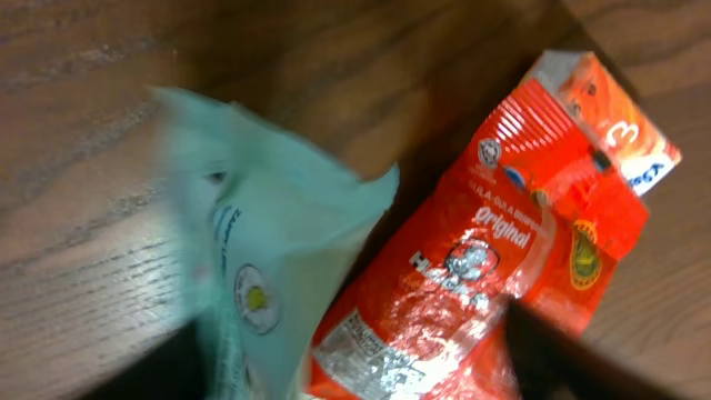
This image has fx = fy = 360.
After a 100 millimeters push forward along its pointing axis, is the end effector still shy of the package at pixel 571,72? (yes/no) No
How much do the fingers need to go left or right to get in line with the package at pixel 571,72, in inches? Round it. right: 3
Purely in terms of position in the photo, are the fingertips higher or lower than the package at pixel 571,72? Lower
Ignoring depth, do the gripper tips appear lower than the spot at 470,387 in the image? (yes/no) No
